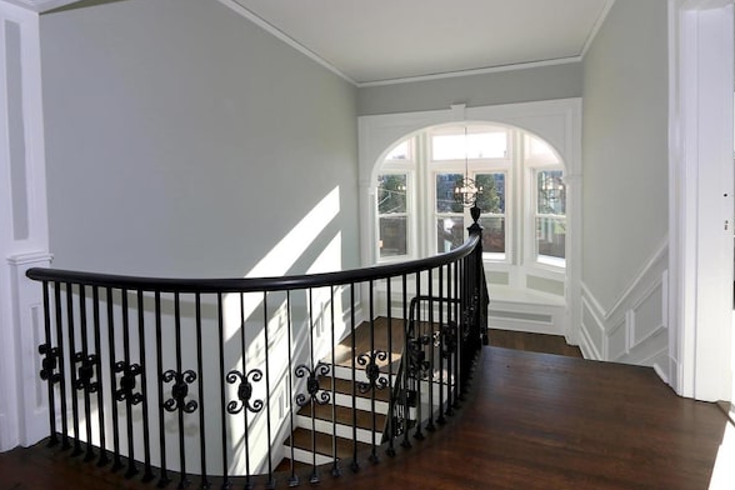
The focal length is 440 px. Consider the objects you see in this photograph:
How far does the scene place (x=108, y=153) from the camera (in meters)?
2.54

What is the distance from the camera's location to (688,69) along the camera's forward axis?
2.16m

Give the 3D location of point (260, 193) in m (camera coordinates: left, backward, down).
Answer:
(0.97, -3.96, -0.47)

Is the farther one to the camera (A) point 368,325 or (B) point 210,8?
(A) point 368,325

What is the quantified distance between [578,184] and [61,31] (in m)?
5.11

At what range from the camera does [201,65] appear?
323 centimetres

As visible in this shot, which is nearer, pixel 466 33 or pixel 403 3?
pixel 403 3

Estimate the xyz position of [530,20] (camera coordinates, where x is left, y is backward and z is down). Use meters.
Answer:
(-1.50, -4.05, -2.06)

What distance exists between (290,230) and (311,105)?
4.85 feet

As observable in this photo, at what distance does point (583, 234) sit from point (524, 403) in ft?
11.3

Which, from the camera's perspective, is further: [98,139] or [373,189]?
[373,189]

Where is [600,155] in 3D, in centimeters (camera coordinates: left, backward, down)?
(-221, -417, -85)

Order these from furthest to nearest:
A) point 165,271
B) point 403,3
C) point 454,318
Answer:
point 403,3 > point 165,271 > point 454,318

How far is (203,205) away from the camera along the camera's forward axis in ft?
10.8

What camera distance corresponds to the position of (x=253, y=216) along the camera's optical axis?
12.7 ft

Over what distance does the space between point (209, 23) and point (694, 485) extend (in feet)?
12.9

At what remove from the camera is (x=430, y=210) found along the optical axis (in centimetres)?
793

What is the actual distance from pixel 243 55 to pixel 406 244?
4833 millimetres

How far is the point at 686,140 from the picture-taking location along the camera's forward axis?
2.19 metres

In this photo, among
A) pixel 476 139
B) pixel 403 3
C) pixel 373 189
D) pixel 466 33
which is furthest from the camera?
pixel 476 139

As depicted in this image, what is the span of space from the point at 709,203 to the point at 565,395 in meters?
1.23

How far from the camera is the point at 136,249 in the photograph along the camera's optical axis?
2741 mm

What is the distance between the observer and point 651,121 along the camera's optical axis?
2.63m
